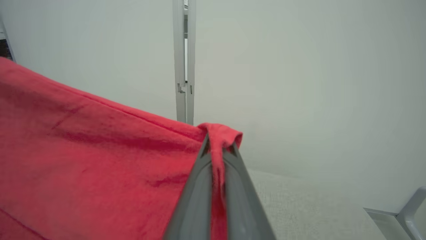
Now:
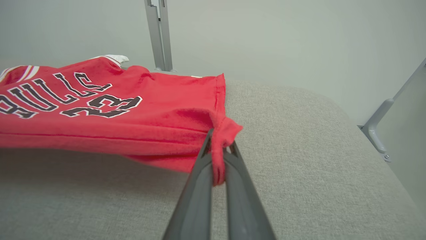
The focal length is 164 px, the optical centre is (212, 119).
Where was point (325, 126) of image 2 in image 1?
out of view
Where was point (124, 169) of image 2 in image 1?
out of view
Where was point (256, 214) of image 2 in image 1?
on the gripper
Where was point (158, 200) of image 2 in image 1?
out of view
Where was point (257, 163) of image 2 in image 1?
out of view
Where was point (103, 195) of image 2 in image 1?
out of view
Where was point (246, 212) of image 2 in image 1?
on the gripper
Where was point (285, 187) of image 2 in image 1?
out of view
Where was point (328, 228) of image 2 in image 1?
out of view
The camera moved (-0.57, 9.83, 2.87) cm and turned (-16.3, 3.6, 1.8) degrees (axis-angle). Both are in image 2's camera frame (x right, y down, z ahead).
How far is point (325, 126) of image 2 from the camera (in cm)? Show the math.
Same point in image 1: out of view, so can't triangulate
Depth by eye ~ 28.9 cm
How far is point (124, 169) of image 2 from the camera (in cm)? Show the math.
Same point in image 1: out of view, so can't triangulate
Depth by eye ~ 18.8 cm
